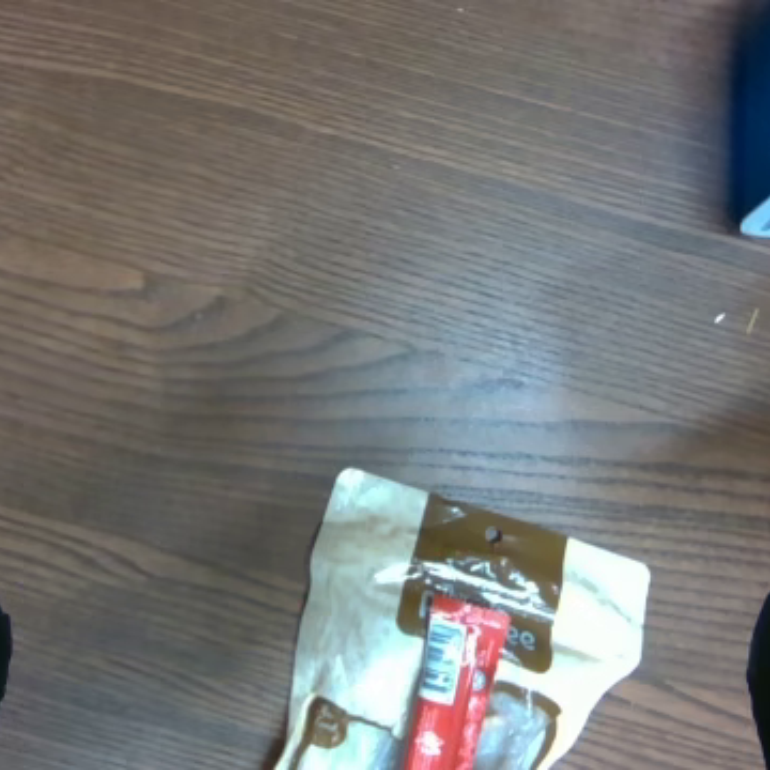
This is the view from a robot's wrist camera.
Operator: Give the lateral move that would center the gripper on the snack bag at column 411, row 546.
Robot: 1.9cm right
Operator: How far does the arm still need to advance before the fingertips are even with the snack bag at column 411, row 546?
1: 4.7cm
2: 2.4cm
3: 18.3cm
4: 9.3cm
Robot: 3
